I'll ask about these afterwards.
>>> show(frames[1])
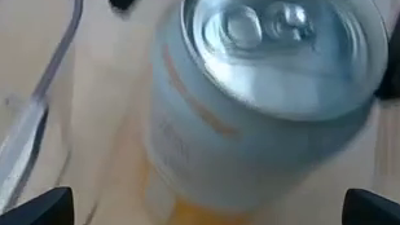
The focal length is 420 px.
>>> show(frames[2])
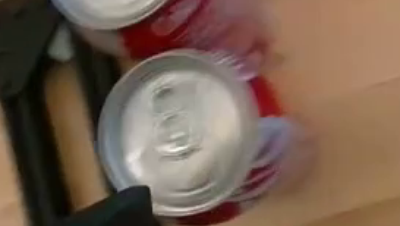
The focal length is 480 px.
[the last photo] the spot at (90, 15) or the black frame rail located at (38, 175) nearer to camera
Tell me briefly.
That's the spot at (90, 15).
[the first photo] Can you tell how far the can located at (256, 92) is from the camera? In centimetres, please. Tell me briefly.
I'd say 9.8 cm.
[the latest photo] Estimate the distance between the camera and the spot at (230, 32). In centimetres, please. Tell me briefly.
Maybe 20.2 cm.
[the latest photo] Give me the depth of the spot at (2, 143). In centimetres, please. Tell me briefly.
Its depth is about 31.4 cm.
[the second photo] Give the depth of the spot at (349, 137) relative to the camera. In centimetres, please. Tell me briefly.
I'd say 25.1 cm.
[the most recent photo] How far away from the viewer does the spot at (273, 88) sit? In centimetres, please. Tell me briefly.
About 26.7 cm from the camera.
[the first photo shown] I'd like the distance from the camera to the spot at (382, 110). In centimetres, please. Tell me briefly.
It's about 26.4 cm away.
